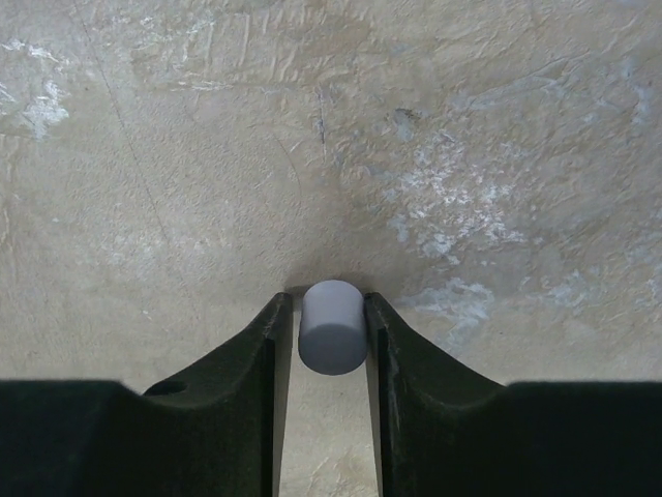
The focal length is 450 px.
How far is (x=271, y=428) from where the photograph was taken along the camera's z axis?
105 millimetres

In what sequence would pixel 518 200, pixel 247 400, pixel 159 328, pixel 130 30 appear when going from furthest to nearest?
pixel 159 328
pixel 518 200
pixel 130 30
pixel 247 400

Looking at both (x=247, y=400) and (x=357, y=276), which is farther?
(x=357, y=276)

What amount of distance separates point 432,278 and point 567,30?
0.078m

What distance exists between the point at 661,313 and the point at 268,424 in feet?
0.460

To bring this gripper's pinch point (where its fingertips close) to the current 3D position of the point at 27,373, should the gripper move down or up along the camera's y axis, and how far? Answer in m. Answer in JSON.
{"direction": "down", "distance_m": 0.020}

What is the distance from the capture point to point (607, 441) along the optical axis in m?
0.032

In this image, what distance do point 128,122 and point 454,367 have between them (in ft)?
0.349

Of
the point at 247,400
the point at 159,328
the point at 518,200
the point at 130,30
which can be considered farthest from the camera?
the point at 159,328

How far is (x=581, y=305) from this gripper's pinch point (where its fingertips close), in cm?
8.8

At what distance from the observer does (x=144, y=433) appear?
0.043 m

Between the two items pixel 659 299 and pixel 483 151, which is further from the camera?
pixel 659 299

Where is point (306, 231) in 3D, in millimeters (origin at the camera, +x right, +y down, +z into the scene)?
(-8, -5, 140)

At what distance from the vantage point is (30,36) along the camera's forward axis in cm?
11.5

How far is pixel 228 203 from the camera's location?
0.136 meters

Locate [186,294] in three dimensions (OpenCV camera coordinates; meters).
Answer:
(-0.049, 0.016, 0.152)

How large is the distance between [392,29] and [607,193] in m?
0.080

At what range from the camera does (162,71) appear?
0.118 m

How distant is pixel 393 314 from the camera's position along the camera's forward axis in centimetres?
14.2

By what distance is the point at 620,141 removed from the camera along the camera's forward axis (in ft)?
0.411

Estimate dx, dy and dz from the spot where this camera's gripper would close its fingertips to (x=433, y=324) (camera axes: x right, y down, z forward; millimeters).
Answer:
(37, -1, 9)

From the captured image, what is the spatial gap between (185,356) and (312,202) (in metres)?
0.078

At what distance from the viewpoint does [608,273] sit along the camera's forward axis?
14.6 cm

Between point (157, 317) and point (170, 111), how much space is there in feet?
0.237

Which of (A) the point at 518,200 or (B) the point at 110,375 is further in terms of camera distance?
(B) the point at 110,375

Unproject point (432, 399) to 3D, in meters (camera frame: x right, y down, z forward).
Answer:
(0.017, 0.025, 0.075)

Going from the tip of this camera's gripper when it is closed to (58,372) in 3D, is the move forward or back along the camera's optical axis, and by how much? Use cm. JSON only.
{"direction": "forward", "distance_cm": 2.2}
